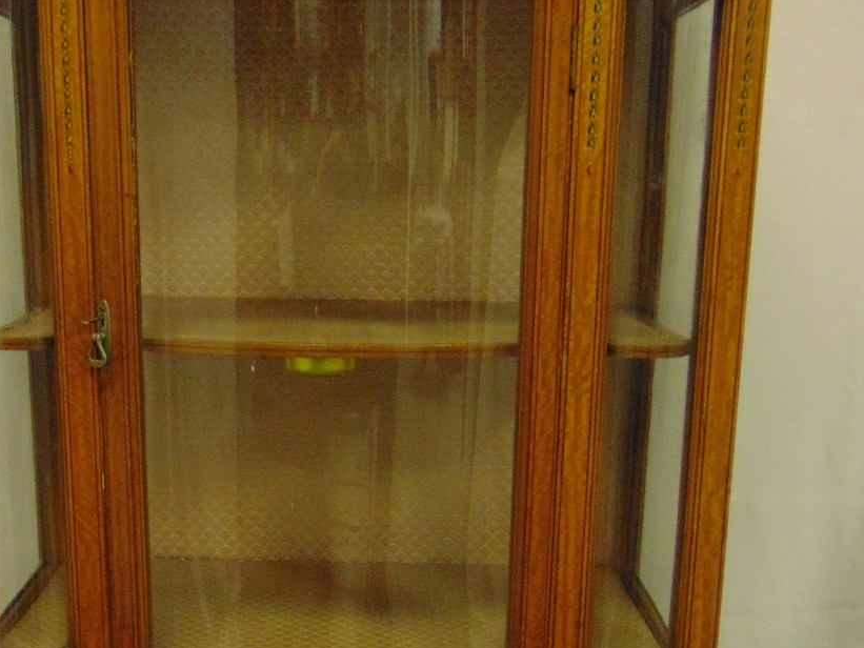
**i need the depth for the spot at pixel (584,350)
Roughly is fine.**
Approx. 2.21 m

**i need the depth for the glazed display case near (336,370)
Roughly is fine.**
Approx. 2.29 m

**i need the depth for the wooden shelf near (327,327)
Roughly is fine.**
Approx. 2.29 m

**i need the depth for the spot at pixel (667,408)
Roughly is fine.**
Approx. 2.28 m

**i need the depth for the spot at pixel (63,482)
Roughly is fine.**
Approx. 2.30 m

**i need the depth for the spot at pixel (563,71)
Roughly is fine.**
Approx. 2.14 m

